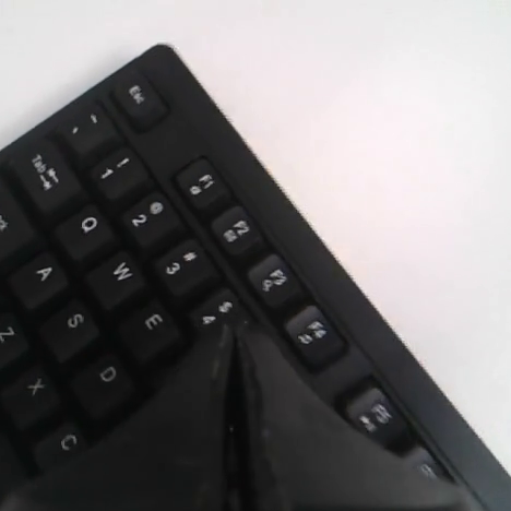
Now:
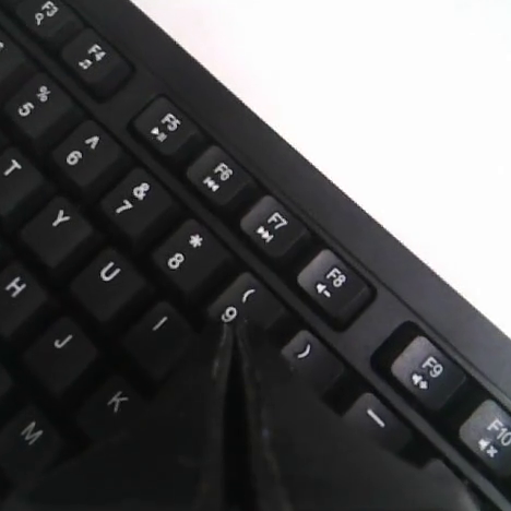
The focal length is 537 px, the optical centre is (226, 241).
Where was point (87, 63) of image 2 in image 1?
[310, 339]
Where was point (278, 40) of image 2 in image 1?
[475, 316]
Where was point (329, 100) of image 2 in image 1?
out of view
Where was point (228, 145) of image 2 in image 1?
[439, 449]
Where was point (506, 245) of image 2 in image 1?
out of view
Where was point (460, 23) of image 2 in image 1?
out of view
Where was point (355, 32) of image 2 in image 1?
out of view
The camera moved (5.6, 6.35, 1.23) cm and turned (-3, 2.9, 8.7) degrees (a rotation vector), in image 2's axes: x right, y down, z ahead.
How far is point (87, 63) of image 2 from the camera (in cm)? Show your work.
In image 1: (310, 339)
Lens distortion: small
Corrected for the turn = (310, 339) rotated by (3, -2.9, -8.7) degrees = (293, 298)
Parallax in y = 298 - 63 = 235 px
Pixels from centre = 298 - 241 = 57 px
Depth = (focal length * move down - pixels from centre * move ahead) / parallax = (537 * 6.35 - 57 * 1.23) / 235 = (3409.95 - 70.11) / 235 = 3339.84 / 235 = 14.2 cm
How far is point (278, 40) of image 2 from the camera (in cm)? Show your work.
In image 1: (475, 316)
Lens distortion: small
Corrected for the turn = (475, 316) rotated by (3, -2.9, -8.7) degrees = (448, 251)
Parallax in y = 251 - 40 = 211 px
Pixels from centre = 251 - 241 = 10 px
Depth = (focal length * move down - pixels from centre * move ahead) / parallax = (537 * 6.35 - 10 * 1.23) / 211 = (3409.95 - 12.3) / 211 = 3397.65 / 211 = 16.1 cm
